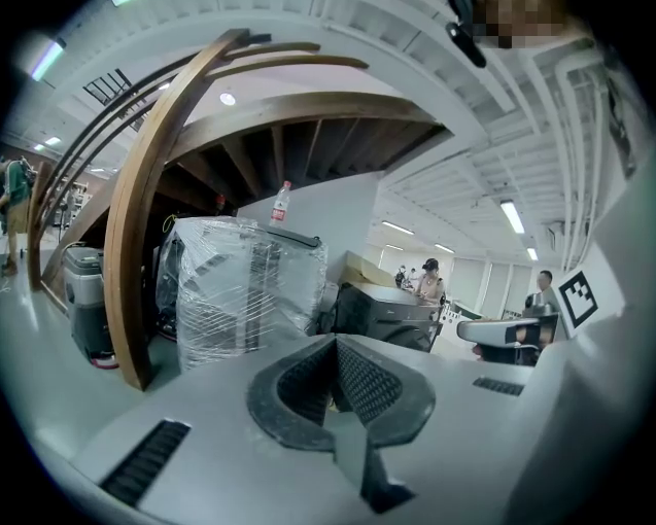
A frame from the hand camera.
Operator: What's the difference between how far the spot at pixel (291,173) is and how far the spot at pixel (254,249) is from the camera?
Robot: 990 millimeters
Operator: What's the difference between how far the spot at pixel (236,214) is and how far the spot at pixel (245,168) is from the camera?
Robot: 776 millimeters
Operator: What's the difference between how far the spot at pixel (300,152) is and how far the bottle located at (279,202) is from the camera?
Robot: 454 millimeters
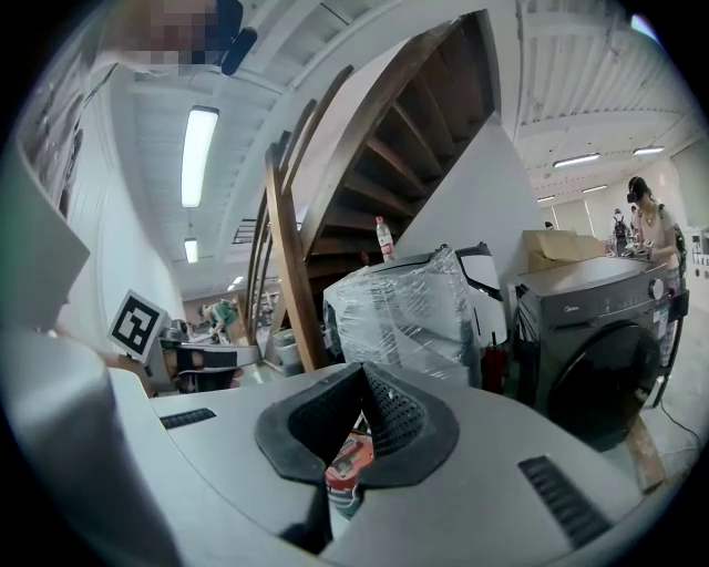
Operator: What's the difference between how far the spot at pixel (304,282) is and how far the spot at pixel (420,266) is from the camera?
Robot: 558 millimeters
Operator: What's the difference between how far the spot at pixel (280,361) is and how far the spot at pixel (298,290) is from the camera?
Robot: 258 millimeters
